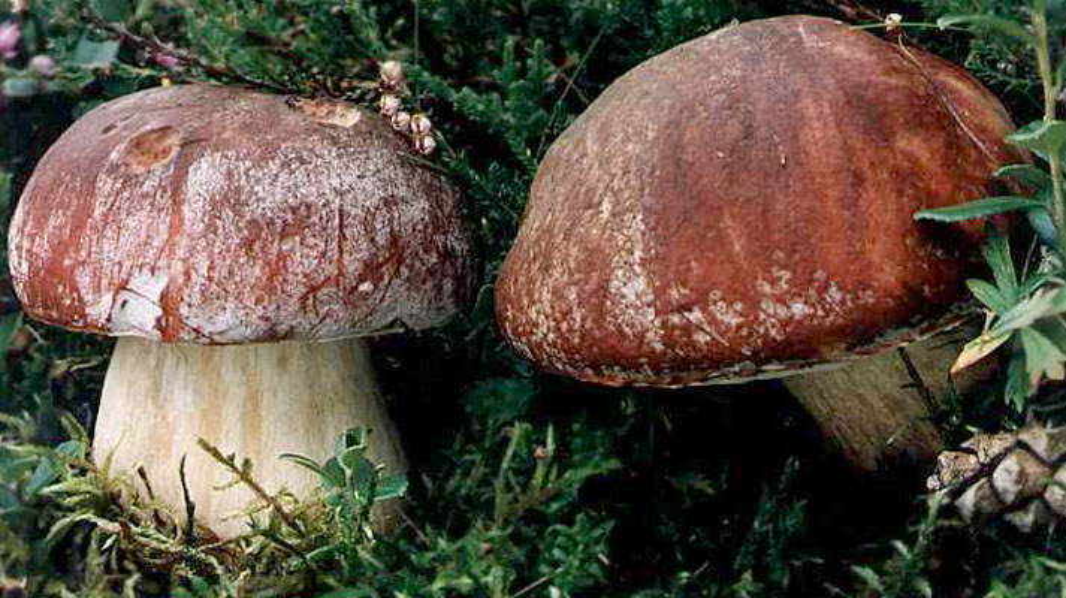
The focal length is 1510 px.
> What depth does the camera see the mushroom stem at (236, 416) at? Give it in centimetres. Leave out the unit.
38.5
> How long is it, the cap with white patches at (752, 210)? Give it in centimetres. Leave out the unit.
11.3
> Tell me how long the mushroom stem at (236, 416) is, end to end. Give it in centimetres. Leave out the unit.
7.5
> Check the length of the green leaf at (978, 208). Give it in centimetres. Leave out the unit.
2.5
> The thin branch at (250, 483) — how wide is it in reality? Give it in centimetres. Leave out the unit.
0.2
